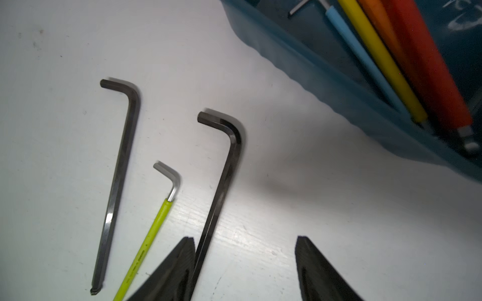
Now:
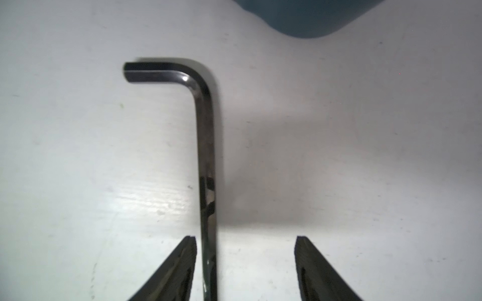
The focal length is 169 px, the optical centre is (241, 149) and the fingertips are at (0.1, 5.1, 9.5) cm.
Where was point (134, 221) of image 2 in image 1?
[253, 254]
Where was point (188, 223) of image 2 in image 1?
[291, 267]
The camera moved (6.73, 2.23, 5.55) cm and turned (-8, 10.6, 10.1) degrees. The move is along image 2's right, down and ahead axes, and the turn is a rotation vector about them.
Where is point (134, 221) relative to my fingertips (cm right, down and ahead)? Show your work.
In image 1: (253, 254)
Lens distortion: small
With the camera's turn undone = (253, 254) rotated by (8, -10.6, -10.1) degrees = (237, 223)
Parallax in x = 237 - 134 = 103 px
Pixels from centre = 237 - 241 = -4 px
Depth = (focal length * move right - pixels from centre * move ahead) / parallax = (169 * 6.73 - (-4) * 5.55) / 103 = (1137.37 - (-22.2)) / 103 = 1159.57 / 103 = 11.3 cm
Right of the camera ~ -7.2 cm
Down from the camera ~ 4.5 cm
From the fingertips = (right, down, depth) - fingertips = (-7.2, 4.5, 11.3) - (0.1, 5.1, 9.5) = (-7.3, -0.6, 1.8) cm
Between the fingers? no
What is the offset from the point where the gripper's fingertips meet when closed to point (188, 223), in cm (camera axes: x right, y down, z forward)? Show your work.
In image 1: (291, 267)
Lens distortion: small
With the camera's turn undone = (291, 267) rotated by (8, -10.6, -10.1) degrees = (271, 224)
Parallax in x = 271 - 188 = 83 px
Pixels from centre = 271 - 241 = 30 px
Depth = (focal length * move right - pixels from centre * move ahead) / parallax = (169 * 6.73 - 30 * 5.55) / 83 = (1137.37 - 166.5) / 83 = 970.87 / 83 = 11.7 cm
Right of the camera ~ -3.7 cm
Down from the camera ~ 4.8 cm
From the fingertips = (right, down, depth) - fingertips = (-3.7, 4.8, 11.7) - (0.1, 5.1, 9.5) = (-3.8, -0.3, 2.2) cm
Between the fingers? no
